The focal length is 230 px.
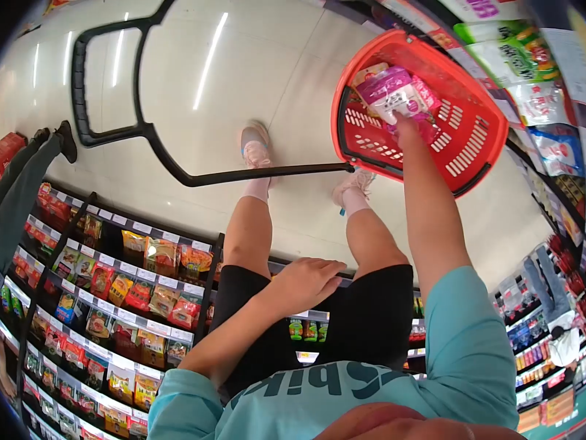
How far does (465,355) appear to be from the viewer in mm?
154

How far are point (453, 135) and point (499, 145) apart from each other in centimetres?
18.8

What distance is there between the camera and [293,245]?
1288mm

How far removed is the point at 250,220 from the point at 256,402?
46.1 centimetres

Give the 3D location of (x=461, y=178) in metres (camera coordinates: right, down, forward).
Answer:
(0.489, -0.127, 0.513)

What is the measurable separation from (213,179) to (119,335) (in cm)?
95.5

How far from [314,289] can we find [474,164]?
0.57m

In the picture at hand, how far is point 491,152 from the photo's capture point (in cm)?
41.1

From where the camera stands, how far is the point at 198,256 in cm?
109.3

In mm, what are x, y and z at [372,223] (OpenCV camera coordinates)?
(240, 9, 657)

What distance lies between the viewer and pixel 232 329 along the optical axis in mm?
324

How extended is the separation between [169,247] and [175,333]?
44.5cm

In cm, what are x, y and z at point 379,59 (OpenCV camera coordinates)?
(24.5, -47.7, 50.4)

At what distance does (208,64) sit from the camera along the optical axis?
8.270 feet

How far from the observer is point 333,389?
0.704 feet

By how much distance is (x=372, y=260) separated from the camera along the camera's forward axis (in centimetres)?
52.8

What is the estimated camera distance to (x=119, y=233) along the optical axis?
0.98 m

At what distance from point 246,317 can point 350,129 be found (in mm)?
499
